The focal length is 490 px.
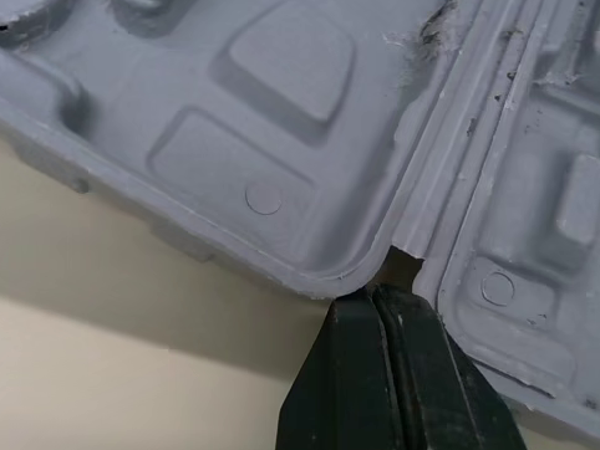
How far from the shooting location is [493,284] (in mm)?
100

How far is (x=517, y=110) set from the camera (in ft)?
0.37

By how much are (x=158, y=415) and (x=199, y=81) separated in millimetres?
71

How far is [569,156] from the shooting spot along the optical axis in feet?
0.39

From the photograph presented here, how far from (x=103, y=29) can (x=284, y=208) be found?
5.0cm

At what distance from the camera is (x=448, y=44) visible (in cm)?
11.7

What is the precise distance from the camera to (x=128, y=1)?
0.333ft

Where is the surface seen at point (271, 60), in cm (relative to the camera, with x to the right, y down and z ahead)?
(-0.6, -3.6, 11.2)

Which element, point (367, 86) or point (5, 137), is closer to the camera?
point (5, 137)

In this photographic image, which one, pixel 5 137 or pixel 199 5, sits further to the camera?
pixel 199 5

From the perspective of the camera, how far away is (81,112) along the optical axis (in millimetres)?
91

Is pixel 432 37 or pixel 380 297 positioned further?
pixel 432 37

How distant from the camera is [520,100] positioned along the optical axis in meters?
0.12

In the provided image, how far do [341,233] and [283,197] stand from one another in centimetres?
1.4

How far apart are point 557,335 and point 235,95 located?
8.6 centimetres

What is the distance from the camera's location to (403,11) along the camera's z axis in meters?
0.13

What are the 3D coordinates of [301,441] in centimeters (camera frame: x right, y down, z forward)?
(0.0, 2.7, 5.9)

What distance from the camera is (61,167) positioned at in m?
0.08

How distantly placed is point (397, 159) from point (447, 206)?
0.01 m

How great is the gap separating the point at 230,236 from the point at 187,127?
28mm

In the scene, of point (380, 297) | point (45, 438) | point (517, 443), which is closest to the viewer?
point (517, 443)

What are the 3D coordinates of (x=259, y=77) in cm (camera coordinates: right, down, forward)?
(-0.9, -3.2, 11.0)

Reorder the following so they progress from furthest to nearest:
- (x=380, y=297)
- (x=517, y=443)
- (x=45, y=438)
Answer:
(x=45, y=438) → (x=380, y=297) → (x=517, y=443)
